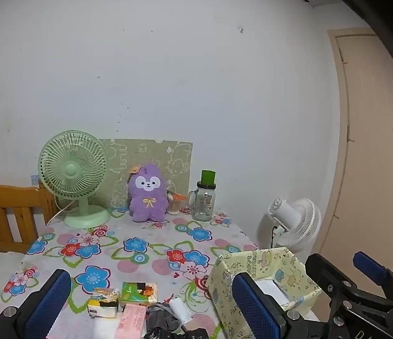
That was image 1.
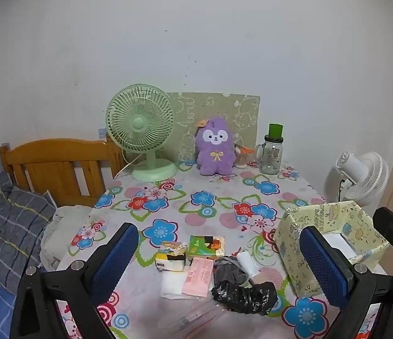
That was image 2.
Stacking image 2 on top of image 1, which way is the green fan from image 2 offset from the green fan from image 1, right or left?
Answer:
right
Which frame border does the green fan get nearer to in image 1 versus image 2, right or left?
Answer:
left
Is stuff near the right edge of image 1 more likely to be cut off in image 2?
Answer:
yes
